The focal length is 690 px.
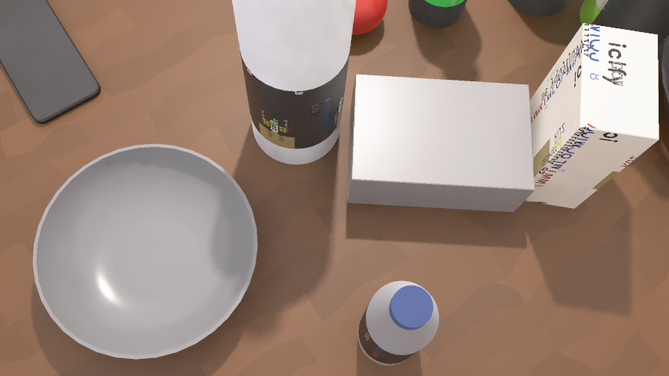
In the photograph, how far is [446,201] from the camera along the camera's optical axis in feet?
2.133

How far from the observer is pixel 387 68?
71.9cm

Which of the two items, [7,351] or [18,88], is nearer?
[7,351]

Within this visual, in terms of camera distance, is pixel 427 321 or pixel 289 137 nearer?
pixel 427 321

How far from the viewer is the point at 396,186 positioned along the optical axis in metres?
0.615

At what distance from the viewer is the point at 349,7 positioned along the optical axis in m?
0.466

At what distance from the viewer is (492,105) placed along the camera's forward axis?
63.5 centimetres

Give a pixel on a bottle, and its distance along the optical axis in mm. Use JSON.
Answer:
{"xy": [397, 323], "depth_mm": 489}

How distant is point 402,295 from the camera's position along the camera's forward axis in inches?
19.25

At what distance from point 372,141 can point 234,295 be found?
18.3 cm

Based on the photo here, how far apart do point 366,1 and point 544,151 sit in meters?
0.230

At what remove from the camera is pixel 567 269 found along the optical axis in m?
0.655

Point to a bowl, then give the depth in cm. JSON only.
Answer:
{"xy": [145, 251], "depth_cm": 63.8}

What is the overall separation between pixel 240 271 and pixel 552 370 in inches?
11.65

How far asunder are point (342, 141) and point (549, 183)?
7.95 inches

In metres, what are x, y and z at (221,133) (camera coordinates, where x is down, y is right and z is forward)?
(-0.055, -0.113, 0.686)

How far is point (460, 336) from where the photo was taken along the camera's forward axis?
0.629 m

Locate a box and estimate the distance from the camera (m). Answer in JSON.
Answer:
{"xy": [593, 113], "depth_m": 0.519}

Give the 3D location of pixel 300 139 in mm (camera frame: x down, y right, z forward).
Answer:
(-44, -31, 620)

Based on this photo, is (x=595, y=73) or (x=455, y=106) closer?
(x=595, y=73)
